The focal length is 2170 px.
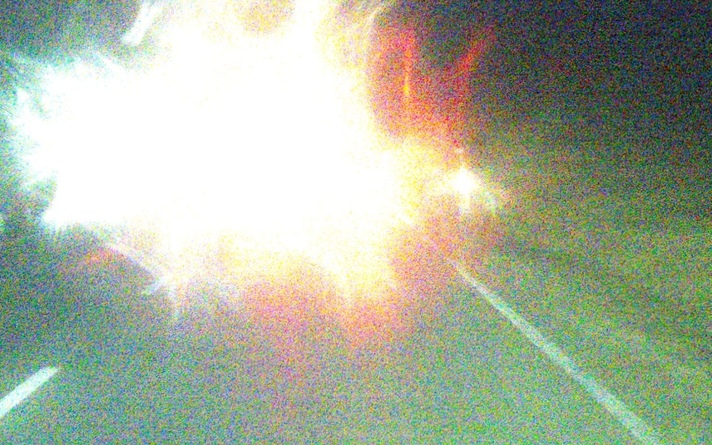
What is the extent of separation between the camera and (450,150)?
34.9 meters

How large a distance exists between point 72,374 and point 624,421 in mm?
4270

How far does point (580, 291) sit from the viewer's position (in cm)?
2048

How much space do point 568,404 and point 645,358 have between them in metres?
1.33

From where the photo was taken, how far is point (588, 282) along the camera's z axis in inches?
867

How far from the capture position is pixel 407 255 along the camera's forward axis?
34.8 meters

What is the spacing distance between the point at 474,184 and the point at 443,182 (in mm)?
5210

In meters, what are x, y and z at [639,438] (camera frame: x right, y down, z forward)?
(1.49, 1.13, 11.50)

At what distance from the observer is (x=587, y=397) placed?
546 inches

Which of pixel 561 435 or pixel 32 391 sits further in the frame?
pixel 32 391

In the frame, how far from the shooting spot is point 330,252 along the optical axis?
34.7 m

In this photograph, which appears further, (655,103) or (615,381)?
(655,103)

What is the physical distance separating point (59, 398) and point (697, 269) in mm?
9433

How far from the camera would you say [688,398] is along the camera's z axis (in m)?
12.4

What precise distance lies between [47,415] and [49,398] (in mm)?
821

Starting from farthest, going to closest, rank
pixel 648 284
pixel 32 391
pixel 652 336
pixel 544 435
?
pixel 648 284 → pixel 652 336 → pixel 32 391 → pixel 544 435

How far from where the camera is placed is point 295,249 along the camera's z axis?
34.5m

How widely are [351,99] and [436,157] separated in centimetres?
164

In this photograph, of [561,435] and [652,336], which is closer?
[561,435]

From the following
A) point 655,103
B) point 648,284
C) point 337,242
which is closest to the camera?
point 648,284

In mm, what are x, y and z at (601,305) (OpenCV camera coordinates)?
(2083, 697, 18428)

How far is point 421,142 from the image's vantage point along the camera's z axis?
34.8 metres

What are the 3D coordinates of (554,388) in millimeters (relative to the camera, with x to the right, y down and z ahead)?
(1295, 1074, 14155)
